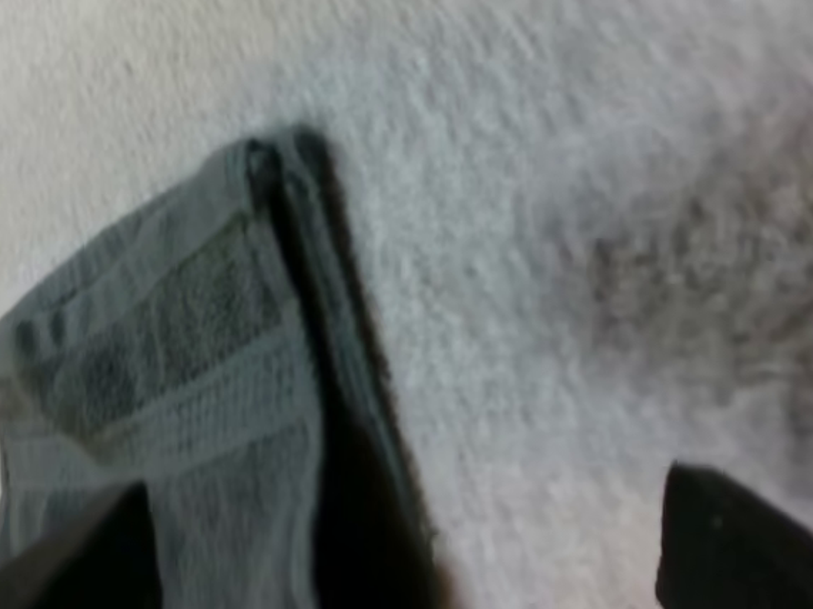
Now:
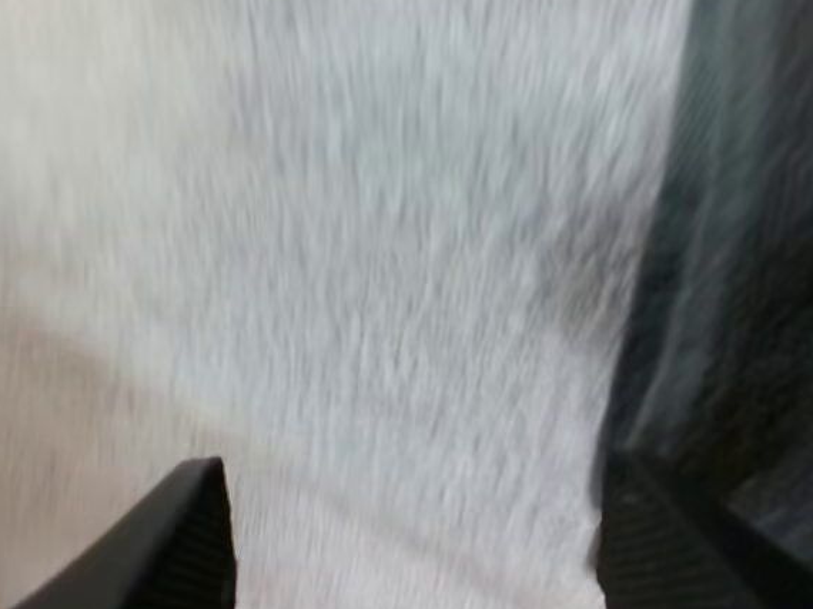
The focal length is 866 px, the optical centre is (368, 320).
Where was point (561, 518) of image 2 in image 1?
out of view
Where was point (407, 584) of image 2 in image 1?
out of view
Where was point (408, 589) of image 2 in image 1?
out of view
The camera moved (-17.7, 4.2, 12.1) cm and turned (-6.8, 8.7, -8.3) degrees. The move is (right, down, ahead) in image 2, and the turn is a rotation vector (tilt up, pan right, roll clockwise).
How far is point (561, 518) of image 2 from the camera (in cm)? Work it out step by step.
Match in image 1: out of view, so can't triangulate
Depth ≈ 20.6 cm
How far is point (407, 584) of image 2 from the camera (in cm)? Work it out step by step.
Match in image 1: out of view, so can't triangulate
Depth ≈ 24.4 cm
